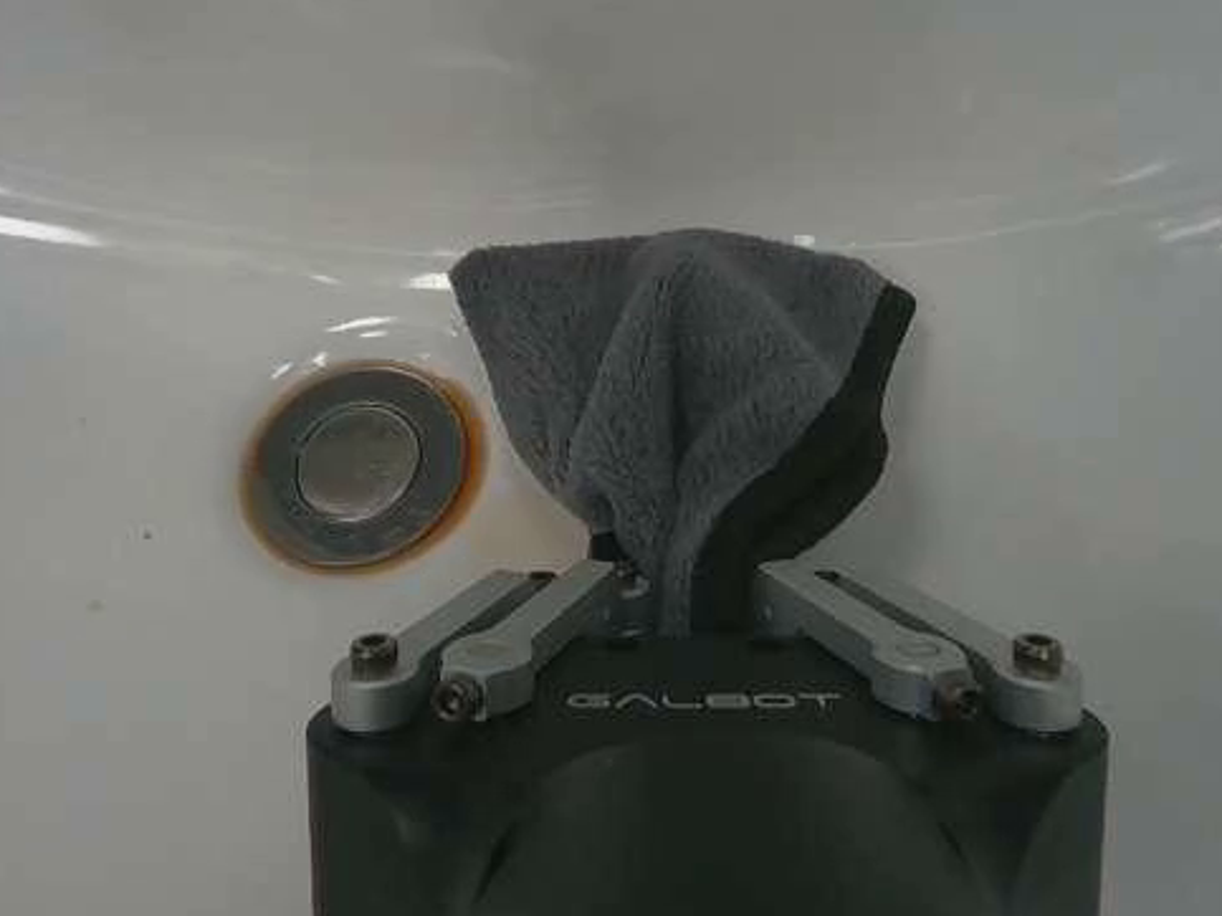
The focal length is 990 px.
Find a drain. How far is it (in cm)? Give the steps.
Location: (355, 469)
Endpoints: (260, 531), (452, 403)
Apparent span = sqrt((452 - 260)**2 + (531 - 403)**2) = 231 px
Real span ~ 5.9 cm
Depth = focal length * real span / apparent span = 990 * 5.9 / 231 = 25.3 cm
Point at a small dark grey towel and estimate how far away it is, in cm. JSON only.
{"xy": [691, 378], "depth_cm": 18.4}
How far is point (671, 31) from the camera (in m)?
0.223
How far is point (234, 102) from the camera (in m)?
0.255
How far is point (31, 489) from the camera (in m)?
0.262
